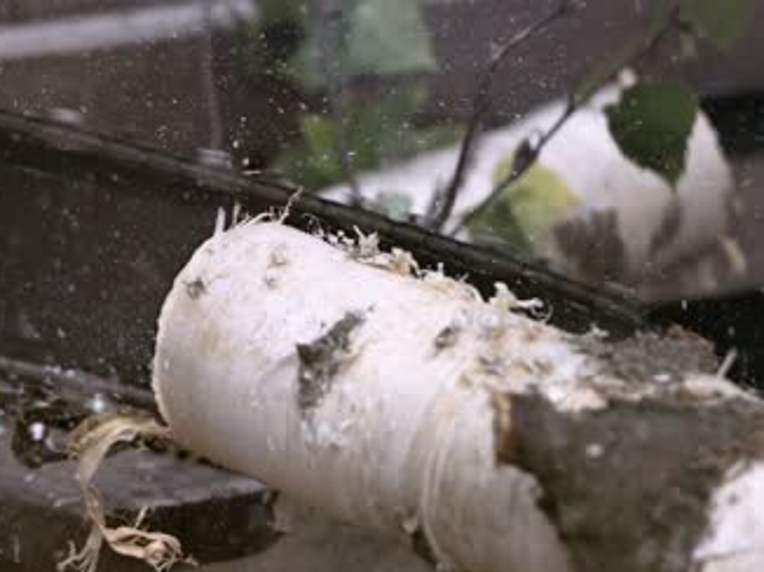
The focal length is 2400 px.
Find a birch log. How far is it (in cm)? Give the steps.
Position in the image: (591, 195)
Opposite edges: (324, 191), (732, 223)
Apparent size = √((732 - 324)² + (223 - 191)²) = 409 px
Real size ≈ 23.0 cm
Depth = focal length × real size / apparent size = 2400 × 23.0 / 409 = 135.0 cm
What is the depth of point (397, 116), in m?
1.38
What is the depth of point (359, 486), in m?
1.02
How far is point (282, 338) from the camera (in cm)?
105.3
